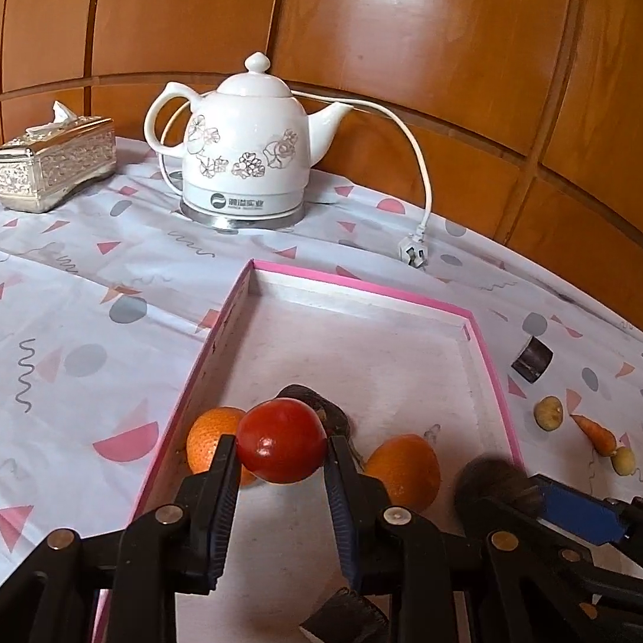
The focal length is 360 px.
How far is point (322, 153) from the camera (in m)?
0.37
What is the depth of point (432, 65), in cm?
32.1
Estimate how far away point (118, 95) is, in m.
0.49
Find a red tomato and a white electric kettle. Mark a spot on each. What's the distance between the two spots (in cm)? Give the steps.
Red tomato: pixel (281, 437), depth ≈ 10.6 cm
White electric kettle: pixel (248, 149), depth ≈ 31.6 cm
Offset in the image plane ≈ 22.4 cm
Depth offset = 31.6 − 10.6 = 21.0 cm
Total distance = √(offset in the image plane² + depth offset²) = √(22.4² + 21.0²) = 30.7 cm
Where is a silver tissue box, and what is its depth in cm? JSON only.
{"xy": [39, 168], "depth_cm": 34.0}
